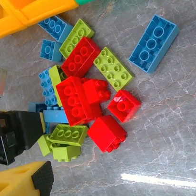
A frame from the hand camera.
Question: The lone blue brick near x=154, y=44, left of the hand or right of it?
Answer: right

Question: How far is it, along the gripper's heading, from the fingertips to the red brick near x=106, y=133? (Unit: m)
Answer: roughly 0.135 m

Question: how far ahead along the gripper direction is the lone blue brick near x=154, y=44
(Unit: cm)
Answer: roughly 17.3 cm

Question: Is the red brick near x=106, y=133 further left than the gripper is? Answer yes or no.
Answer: yes

